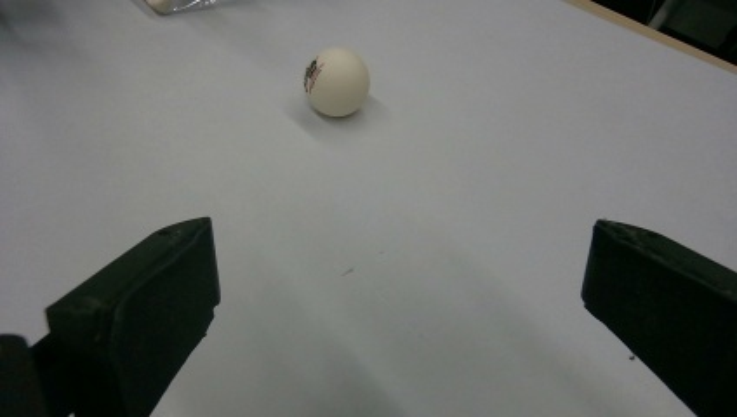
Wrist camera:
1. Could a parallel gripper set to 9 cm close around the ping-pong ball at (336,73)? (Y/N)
Y
